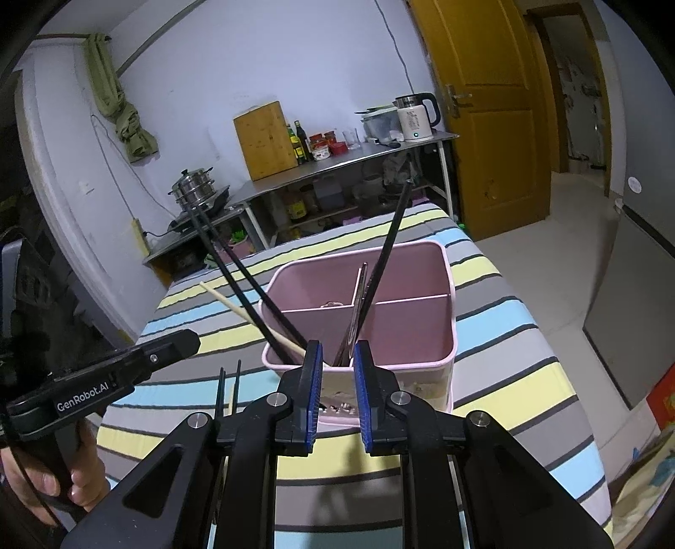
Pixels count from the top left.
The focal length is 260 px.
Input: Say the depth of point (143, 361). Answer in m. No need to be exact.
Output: 0.11 metres
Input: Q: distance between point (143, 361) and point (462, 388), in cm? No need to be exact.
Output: 27 centimetres
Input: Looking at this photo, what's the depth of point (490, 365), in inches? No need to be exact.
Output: 9 inches
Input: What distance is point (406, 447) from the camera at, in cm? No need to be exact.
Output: 6 centimetres
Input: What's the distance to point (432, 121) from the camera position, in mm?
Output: 1046 millimetres
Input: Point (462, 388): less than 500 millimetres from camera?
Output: Yes
